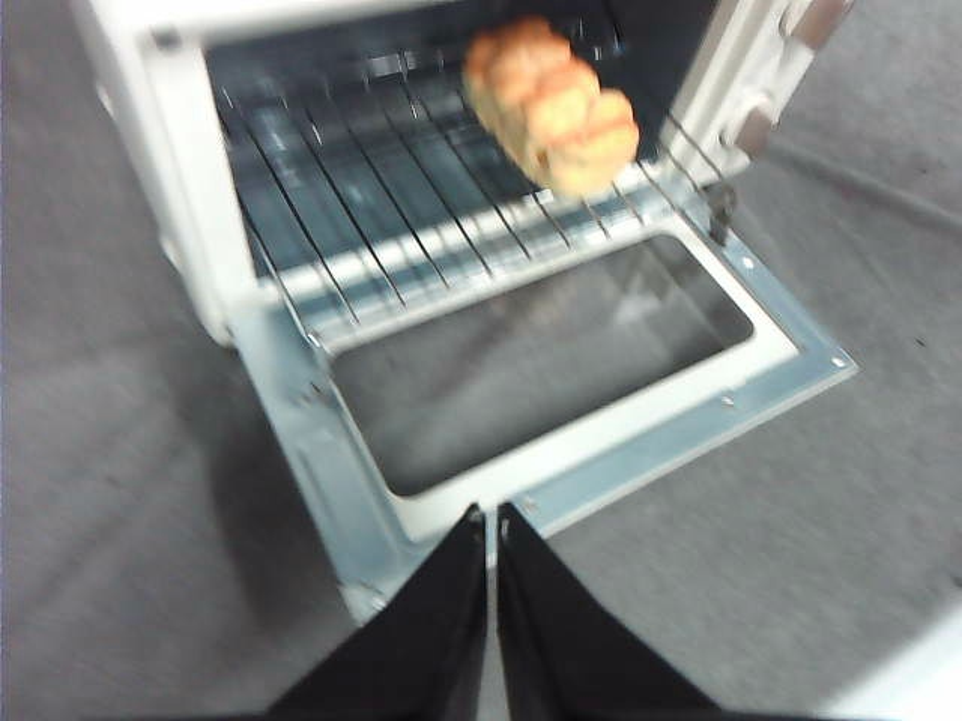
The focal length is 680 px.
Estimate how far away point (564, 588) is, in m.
0.089
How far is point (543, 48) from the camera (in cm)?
34.6
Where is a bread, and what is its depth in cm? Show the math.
Location: (555, 105)
Edges: (475, 38), (617, 176)
Span in the image = √((617 - 475)² + (176 - 38)²) = 198 px
True span ≈ 10.4 cm
Depth = focal length · true span / span in the image = 680 · 10.4 / 198 = 35.7 cm
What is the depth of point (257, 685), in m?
0.286
